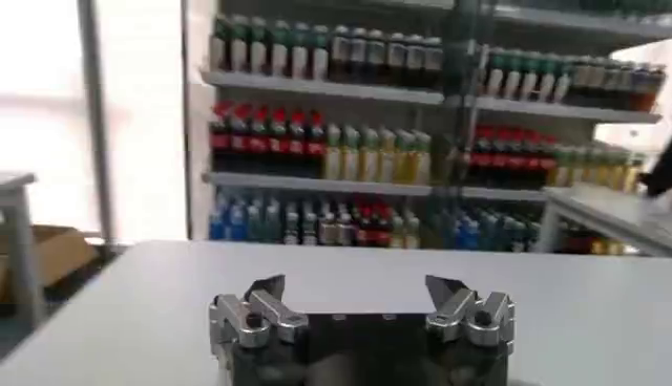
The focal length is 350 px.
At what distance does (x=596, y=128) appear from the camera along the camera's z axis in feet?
5.902

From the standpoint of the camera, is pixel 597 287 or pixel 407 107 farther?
pixel 407 107

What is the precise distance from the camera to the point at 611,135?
171.2 centimetres

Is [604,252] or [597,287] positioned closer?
[597,287]

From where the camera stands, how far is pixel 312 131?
130.3 centimetres

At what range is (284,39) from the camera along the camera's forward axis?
1.241 meters

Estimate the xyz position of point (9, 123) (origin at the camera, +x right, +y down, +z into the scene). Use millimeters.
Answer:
(-1649, -374, 1738)

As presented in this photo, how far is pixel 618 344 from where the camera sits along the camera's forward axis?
420mm

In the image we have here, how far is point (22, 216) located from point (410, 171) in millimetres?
1219

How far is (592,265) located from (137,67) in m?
1.985

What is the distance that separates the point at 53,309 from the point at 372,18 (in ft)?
6.323

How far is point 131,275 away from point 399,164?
1.074m

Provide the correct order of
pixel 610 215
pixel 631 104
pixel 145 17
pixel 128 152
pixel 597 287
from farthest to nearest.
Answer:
pixel 128 152 > pixel 145 17 > pixel 631 104 > pixel 610 215 > pixel 597 287

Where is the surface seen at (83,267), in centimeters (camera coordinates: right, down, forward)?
(-137.5, 38.3, 186.1)

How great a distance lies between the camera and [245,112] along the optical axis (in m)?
1.325

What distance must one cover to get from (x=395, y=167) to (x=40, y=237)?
6.036ft

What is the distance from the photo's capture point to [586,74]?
1.394 metres

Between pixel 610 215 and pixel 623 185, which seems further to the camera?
pixel 623 185

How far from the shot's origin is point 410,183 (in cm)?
139.5

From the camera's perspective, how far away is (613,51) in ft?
5.586

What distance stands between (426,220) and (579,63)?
88.0 cm

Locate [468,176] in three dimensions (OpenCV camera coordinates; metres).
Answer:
(0.550, -0.087, 1.446)

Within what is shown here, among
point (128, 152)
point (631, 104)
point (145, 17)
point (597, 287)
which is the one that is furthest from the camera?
point (128, 152)
